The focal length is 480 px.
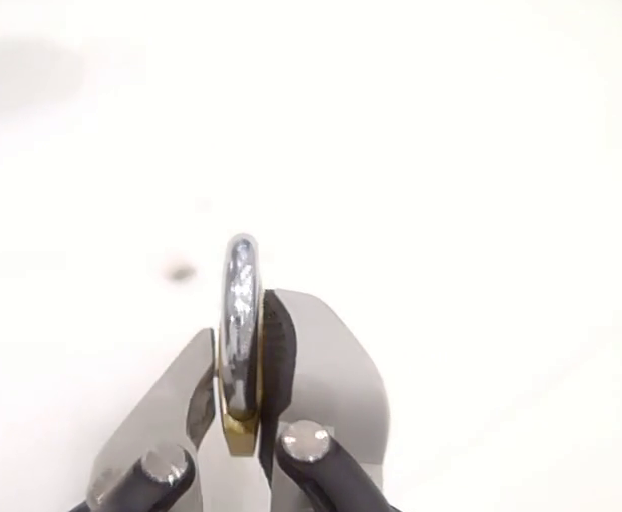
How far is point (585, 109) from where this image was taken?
0.31 meters

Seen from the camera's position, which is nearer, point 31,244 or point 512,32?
point 31,244

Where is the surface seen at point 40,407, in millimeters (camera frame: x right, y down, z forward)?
(-94, 52, 152)

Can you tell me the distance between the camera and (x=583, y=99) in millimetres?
312

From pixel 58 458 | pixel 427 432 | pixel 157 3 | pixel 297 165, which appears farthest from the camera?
pixel 157 3

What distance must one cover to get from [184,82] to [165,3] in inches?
2.57

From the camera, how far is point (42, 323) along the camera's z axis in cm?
16.9

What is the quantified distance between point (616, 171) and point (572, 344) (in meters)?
0.12

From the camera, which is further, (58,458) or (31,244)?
(31,244)

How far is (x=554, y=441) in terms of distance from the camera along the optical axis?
192mm

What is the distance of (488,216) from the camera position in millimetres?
249

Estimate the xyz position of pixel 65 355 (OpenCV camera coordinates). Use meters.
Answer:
(-0.090, 0.036, 0.165)

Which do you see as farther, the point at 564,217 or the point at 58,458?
the point at 564,217

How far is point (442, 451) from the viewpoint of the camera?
0.588ft

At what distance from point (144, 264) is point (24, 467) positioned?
0.09m

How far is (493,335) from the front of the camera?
0.697 ft

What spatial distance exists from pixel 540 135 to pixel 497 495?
197 millimetres

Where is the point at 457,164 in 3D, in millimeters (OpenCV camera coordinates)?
(73, -44, 264)

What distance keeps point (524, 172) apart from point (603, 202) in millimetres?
43

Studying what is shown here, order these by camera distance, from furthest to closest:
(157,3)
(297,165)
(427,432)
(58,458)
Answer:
1. (157,3)
2. (297,165)
3. (427,432)
4. (58,458)

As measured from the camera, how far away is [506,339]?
213mm

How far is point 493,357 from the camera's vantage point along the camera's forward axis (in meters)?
0.21

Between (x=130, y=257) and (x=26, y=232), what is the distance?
44mm
